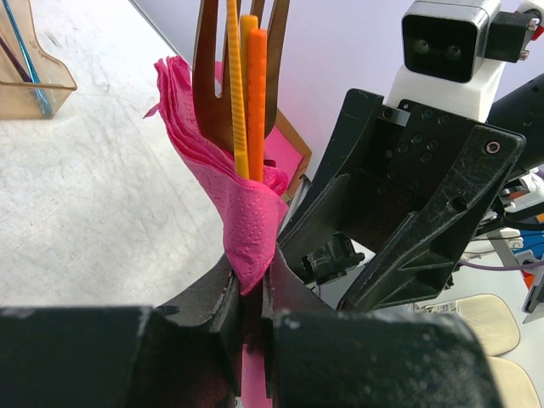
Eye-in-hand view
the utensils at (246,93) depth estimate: 9.5 centimetres.
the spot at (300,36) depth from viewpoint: 65.9 centimetres.
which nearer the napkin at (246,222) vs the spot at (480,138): The napkin at (246,222).
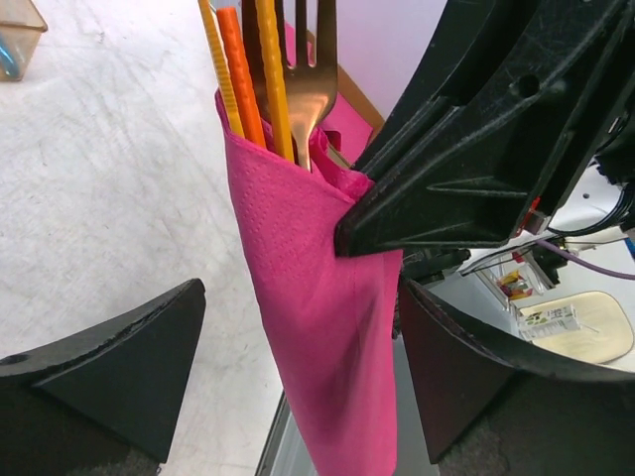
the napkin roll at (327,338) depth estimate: 13.5 centimetres.
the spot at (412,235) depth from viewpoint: 14.6 centimetres.
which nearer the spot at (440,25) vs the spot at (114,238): The spot at (440,25).
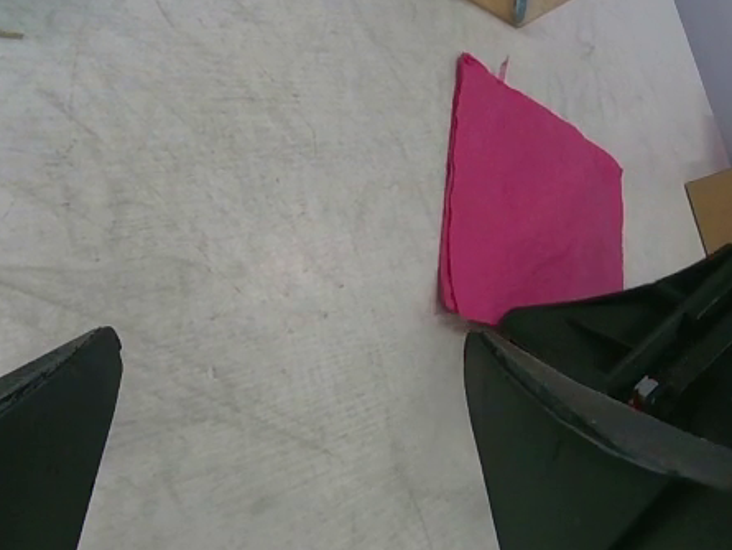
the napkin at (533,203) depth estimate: 47.4 centimetres.
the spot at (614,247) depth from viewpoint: 53.1 centimetres.
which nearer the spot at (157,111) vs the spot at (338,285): The spot at (157,111).
